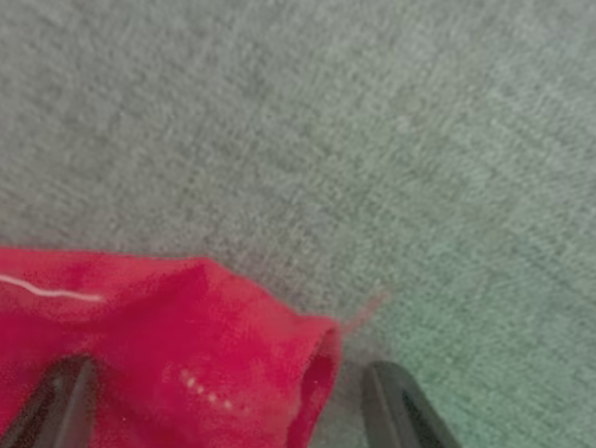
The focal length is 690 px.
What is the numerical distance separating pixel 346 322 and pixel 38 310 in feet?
0.142

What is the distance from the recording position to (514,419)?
0.111m

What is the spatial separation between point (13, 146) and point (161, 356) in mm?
34

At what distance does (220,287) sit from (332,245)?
0.057 feet

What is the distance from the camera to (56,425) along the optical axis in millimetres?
78

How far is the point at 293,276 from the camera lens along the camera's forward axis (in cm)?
9.7

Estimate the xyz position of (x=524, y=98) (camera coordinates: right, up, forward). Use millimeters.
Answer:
(33, 19, 107)

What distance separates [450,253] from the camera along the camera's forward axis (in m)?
0.105

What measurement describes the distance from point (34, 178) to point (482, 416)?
0.076 m

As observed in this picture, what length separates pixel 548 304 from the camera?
11.1 cm

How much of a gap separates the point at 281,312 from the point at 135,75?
37 mm

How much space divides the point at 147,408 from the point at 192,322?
0.52 inches

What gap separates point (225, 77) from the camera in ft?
0.303

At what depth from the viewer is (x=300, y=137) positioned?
0.096 meters

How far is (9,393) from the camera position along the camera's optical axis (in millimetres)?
87

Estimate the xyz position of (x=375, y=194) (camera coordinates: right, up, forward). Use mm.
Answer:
(11, 4, 100)

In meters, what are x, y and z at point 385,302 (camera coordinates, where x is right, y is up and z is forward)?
(0.013, -0.012, 0.102)

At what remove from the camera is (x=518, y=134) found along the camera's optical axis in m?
0.107
